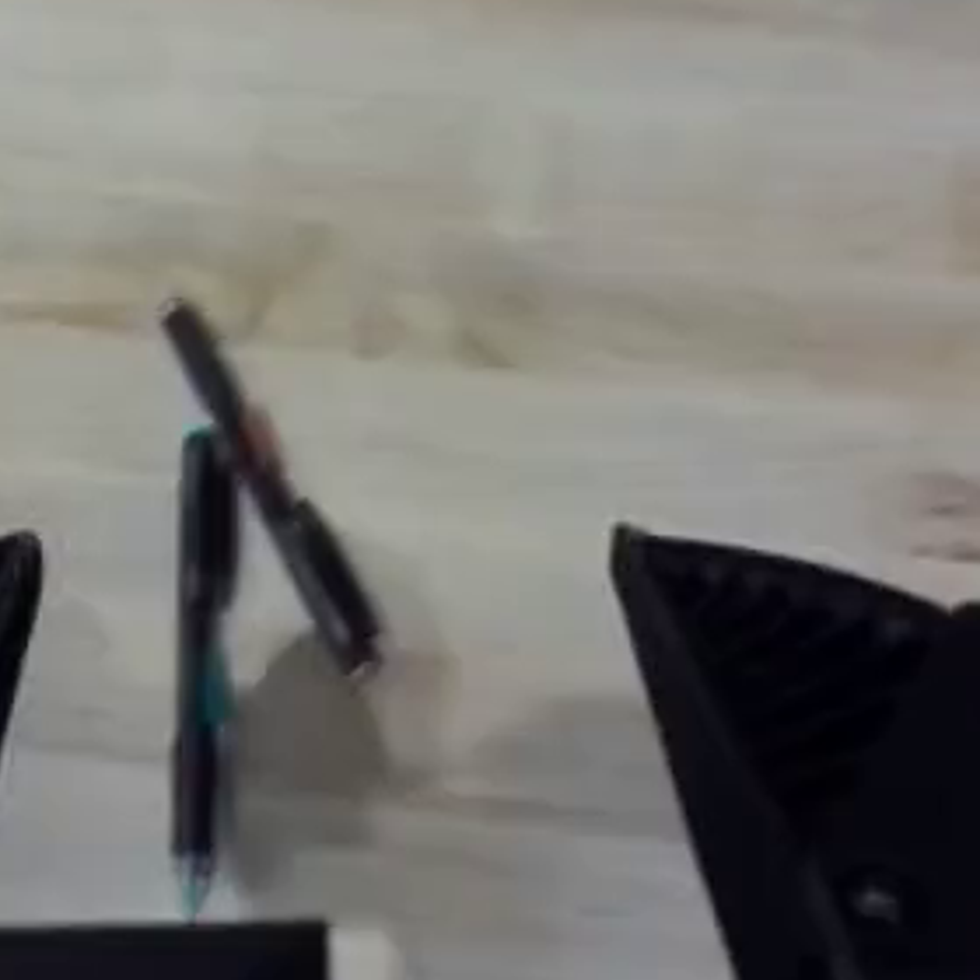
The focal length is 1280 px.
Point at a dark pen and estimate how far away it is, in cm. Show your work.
Position in the image: (313, 554)
Opposite edges: (181, 299), (371, 669)
Size in the image = √((371 − 181)² + (669 − 299)²) = 416 px
Real size ≈ 13.1 cm
Distance = focal length × real size / size in the image = 1280 × 13.1 / 416 = 40.3 cm
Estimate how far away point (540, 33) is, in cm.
42.9
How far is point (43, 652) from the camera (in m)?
0.39
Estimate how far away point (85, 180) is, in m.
0.43
